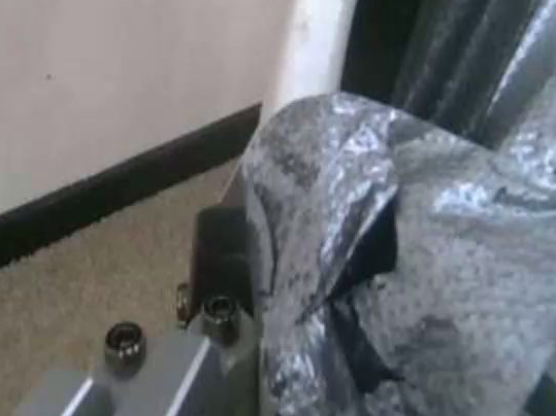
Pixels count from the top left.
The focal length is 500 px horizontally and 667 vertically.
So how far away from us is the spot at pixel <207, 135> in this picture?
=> 64.5 cm
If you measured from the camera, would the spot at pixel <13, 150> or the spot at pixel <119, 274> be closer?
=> the spot at pixel <13, 150>
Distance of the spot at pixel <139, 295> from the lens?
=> 55.8 cm
